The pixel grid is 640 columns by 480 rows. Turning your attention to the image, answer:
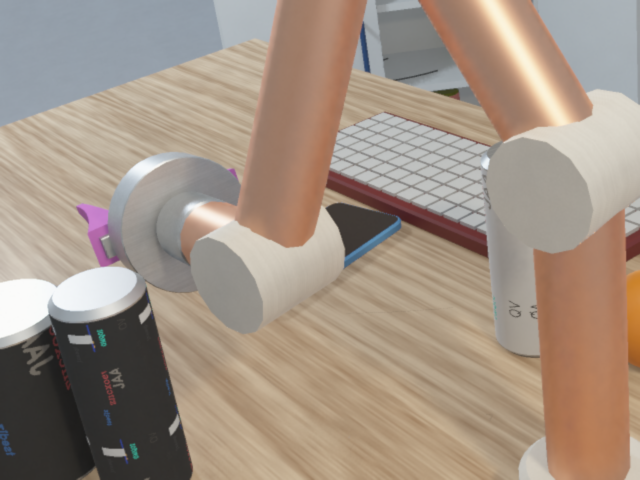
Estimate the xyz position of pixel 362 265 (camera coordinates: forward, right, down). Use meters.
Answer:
(0.832, 0.032, 0.020)

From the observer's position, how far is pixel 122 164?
1.089 metres

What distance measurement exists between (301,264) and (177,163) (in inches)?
5.53

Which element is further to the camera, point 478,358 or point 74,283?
point 478,358

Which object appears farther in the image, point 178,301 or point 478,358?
point 178,301

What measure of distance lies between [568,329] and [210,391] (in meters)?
0.297

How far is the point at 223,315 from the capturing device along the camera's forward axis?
1.780 ft

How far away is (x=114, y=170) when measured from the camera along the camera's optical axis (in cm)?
107.8

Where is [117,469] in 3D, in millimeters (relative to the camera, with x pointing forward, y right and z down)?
(601, -112, 127)

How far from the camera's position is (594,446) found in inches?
20.27

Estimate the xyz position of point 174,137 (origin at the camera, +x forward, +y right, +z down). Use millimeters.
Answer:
(1134, -152, -107)

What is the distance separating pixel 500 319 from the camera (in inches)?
27.20

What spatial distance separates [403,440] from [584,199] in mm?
249

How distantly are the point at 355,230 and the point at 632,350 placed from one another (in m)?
0.284

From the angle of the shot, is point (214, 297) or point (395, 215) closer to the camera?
point (214, 297)

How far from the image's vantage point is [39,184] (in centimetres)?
107.5

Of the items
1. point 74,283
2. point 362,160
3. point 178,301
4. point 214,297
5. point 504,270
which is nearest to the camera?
point 214,297

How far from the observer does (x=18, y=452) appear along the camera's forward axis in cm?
62.5

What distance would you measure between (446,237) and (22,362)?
36.4cm

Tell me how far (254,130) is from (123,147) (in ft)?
2.101

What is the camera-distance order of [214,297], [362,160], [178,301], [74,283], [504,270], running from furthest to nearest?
[362,160]
[178,301]
[504,270]
[74,283]
[214,297]

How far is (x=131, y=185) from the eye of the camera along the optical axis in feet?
2.056

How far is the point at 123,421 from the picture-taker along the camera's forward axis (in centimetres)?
58.5
